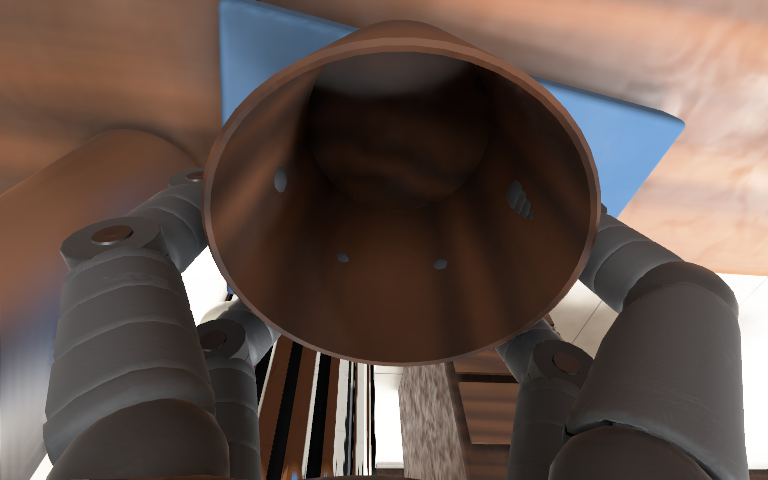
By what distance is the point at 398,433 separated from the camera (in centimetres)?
204.8

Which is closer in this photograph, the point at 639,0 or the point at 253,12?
the point at 253,12

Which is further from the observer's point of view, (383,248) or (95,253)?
(383,248)

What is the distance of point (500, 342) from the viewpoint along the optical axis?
0.102 metres

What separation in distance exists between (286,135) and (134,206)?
89mm

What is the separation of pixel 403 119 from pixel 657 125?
144 mm

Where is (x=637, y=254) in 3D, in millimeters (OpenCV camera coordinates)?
(56, 3, 79)

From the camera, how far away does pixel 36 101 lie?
190 millimetres

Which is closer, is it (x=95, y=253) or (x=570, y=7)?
(x=95, y=253)

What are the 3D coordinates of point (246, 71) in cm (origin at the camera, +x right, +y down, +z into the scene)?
(-6.4, -7.8, 16.5)

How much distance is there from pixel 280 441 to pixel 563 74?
0.418m

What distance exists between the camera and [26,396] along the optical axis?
4.08 inches

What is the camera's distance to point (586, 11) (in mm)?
175

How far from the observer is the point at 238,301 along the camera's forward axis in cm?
11.4

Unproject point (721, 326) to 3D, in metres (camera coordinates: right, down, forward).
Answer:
(0.056, 0.014, 0.059)

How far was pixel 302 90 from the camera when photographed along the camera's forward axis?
121 millimetres

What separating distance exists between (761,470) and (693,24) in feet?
13.093

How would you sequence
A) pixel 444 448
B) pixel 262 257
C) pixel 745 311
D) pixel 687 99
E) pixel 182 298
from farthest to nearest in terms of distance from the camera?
pixel 745 311 > pixel 444 448 > pixel 687 99 > pixel 262 257 > pixel 182 298

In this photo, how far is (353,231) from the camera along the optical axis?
15.3 cm

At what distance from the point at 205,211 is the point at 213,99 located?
0.144m

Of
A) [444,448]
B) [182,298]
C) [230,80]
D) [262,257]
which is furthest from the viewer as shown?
[444,448]

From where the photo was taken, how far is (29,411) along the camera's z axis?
0.341 ft

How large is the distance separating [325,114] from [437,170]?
54 millimetres
